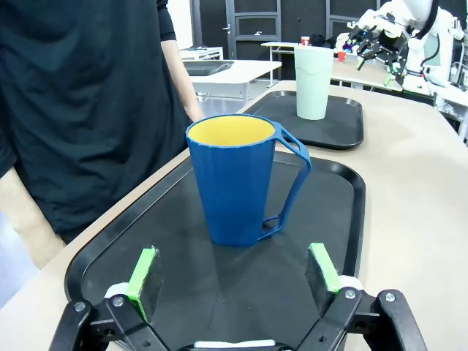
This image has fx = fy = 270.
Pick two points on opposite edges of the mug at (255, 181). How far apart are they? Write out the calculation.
Physical size ~ 12.7 cm
Endpoints: (240, 114), (268, 236)
Size in pixels = sqrt((268 - 240)**2 + (236 - 114)**2) = 125 px
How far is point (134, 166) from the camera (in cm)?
43.7
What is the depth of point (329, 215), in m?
0.30
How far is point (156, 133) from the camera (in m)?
0.46
